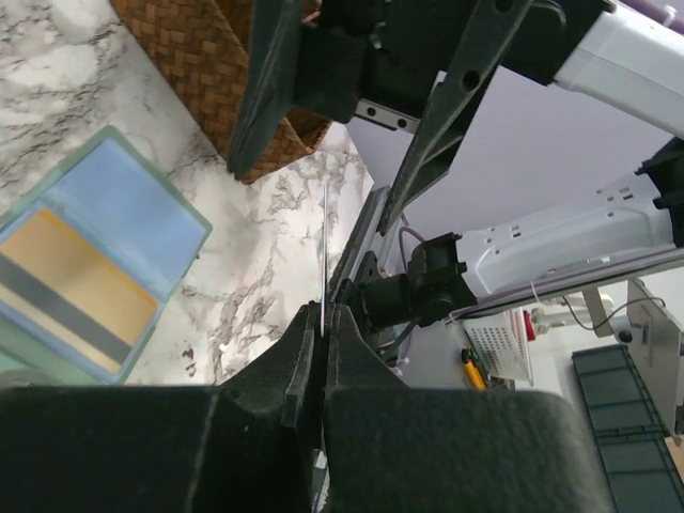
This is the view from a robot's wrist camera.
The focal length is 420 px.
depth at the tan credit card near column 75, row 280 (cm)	24.0
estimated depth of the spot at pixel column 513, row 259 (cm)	43.4
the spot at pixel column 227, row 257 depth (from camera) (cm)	36.0
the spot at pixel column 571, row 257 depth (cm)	41.9
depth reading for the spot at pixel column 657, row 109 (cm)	30.4
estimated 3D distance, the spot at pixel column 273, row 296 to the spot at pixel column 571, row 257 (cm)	29.9
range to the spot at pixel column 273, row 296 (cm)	40.0
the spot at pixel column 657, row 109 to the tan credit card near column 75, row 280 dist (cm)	40.9
